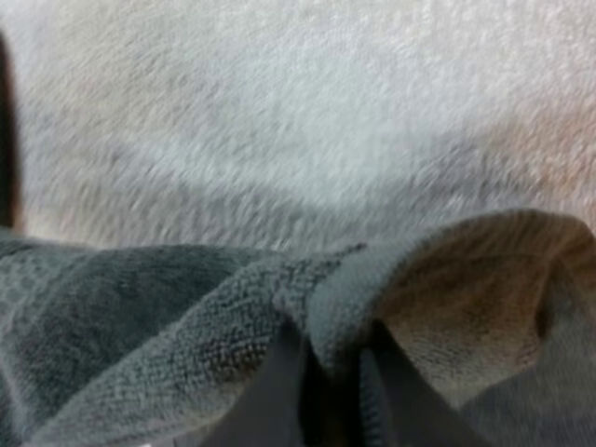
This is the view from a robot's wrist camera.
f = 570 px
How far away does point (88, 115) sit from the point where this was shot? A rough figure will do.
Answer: Point (88, 115) sits about 0.36m away.
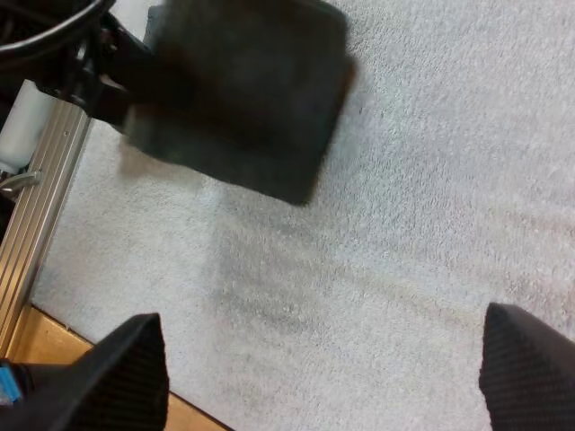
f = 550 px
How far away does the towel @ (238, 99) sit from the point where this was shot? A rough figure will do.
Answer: The towel @ (238, 99) sits about 0.42m away.
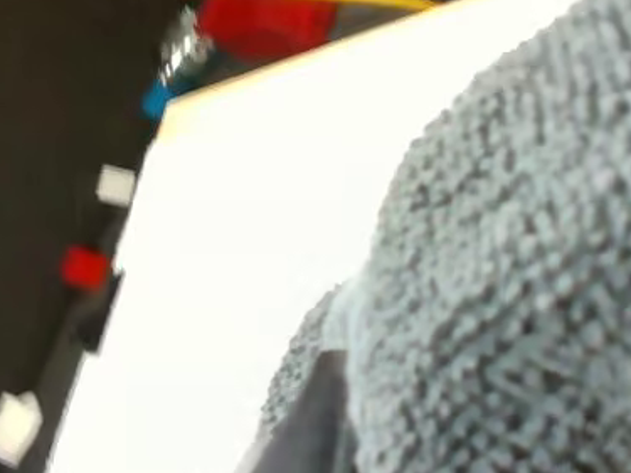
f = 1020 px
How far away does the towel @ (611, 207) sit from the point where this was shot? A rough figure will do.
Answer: The towel @ (611, 207) sits about 0.08m away.
